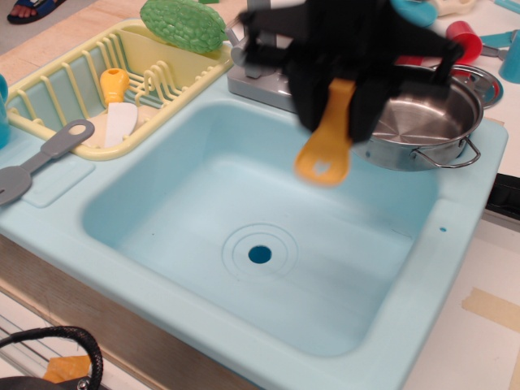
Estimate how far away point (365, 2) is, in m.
0.196
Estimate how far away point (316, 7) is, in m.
0.207
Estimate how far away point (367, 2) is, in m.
0.196
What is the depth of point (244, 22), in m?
0.235
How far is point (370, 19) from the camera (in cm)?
20.3
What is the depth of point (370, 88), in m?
0.230
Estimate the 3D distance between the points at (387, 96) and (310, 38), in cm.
4.5
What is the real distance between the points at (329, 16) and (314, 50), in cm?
3.5
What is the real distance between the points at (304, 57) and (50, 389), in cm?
22.0
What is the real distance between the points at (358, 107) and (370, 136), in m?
0.024
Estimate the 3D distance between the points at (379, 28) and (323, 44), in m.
0.027
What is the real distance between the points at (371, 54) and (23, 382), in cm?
24.8
